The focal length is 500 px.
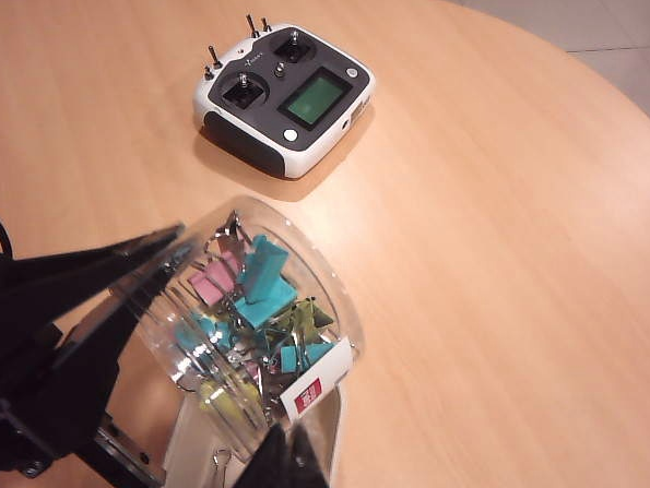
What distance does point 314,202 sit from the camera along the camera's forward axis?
0.514m

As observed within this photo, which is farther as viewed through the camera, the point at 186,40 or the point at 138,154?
the point at 186,40

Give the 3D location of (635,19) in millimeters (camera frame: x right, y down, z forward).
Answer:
(1237, -898, 1966)

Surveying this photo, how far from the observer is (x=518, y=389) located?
41.6 centimetres

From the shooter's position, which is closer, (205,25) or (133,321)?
(133,321)

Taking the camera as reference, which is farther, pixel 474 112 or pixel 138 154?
pixel 474 112

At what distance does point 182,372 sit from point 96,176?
0.391m

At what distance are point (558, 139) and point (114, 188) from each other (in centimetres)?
49.3

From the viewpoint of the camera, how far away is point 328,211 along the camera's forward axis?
50.8 cm

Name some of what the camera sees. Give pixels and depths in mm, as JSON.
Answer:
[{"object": "jar", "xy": [246, 332], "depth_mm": 203}, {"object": "paper box", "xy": [337, 425], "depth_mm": 353}]

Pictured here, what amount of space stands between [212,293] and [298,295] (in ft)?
0.120

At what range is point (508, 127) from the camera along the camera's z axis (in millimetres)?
579

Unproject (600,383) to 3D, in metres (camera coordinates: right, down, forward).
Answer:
(0.233, 0.118, 0.420)

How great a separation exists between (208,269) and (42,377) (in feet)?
0.247

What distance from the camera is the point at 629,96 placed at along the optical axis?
5.681ft

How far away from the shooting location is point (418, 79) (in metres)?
0.620

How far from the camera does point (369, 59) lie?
2.088 feet

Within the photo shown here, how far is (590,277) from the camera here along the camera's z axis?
47.4cm
